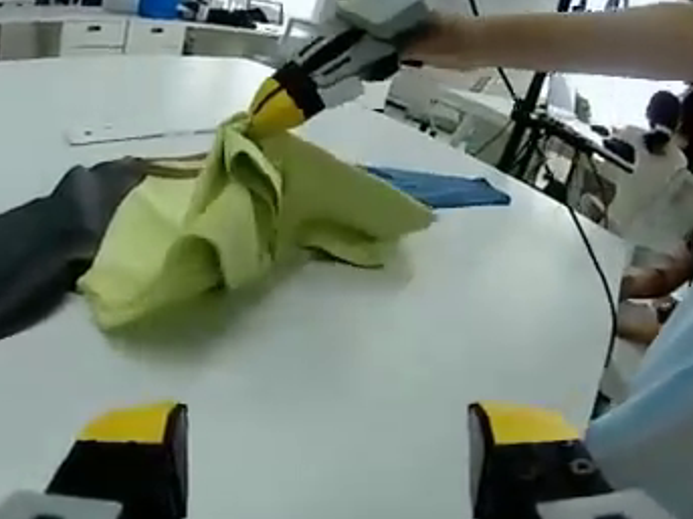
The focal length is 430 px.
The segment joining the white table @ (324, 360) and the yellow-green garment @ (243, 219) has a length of 10.2 cm.
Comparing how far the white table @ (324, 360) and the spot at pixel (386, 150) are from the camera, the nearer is the white table @ (324, 360).
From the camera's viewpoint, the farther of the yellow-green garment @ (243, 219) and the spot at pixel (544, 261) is the spot at pixel (544, 261).
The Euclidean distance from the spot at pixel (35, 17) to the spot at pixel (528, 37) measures 250.6 cm.
